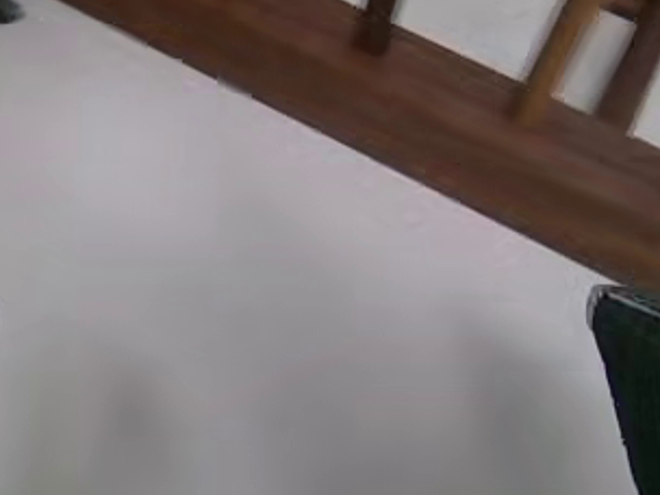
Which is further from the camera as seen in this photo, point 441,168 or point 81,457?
point 441,168

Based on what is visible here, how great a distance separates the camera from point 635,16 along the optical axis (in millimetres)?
263

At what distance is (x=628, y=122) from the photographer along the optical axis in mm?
211

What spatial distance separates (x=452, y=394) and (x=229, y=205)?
0.207 feet

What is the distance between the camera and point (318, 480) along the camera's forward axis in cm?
14.6

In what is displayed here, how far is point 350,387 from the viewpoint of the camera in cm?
16.0

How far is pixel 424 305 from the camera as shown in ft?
0.59

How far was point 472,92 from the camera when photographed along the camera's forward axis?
0.19 m

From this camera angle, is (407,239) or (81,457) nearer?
(81,457)

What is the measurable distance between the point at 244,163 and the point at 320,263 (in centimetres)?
3.3

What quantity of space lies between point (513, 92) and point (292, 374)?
82 millimetres

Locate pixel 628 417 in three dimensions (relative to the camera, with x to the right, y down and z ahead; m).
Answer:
(0.032, 0.019, 0.099)

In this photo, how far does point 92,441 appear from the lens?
142 millimetres

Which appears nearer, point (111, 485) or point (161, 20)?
point (111, 485)

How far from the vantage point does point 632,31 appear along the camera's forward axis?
263mm

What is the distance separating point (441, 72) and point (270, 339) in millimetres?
74

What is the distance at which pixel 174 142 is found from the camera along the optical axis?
0.648ft

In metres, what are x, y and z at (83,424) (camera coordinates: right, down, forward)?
(-0.042, 0.031, 0.143)

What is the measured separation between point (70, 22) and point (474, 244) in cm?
11.6

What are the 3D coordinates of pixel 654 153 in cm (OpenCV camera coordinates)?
(6.7, -2.0, 19.0)

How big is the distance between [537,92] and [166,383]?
97 millimetres
